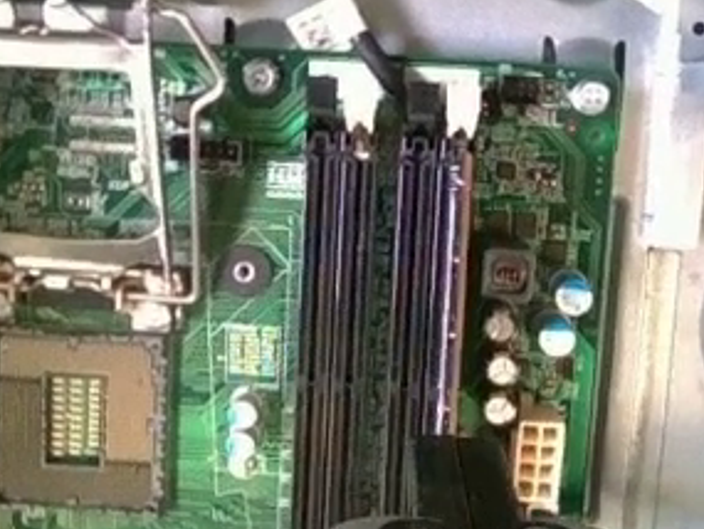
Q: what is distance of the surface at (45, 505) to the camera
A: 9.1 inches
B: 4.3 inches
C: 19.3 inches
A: A
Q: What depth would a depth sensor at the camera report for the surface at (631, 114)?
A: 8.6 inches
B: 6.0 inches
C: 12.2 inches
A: A
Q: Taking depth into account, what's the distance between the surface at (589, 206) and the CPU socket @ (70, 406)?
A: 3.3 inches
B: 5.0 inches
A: B
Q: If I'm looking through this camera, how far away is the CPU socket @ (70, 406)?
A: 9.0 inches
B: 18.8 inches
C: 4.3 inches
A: A
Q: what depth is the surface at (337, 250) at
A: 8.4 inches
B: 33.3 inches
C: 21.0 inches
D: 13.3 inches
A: A
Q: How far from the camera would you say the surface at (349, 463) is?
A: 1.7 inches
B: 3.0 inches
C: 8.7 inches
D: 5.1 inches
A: C
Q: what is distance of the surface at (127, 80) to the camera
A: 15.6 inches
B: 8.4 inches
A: B
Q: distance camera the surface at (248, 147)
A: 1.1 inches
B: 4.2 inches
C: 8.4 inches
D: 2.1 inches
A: C
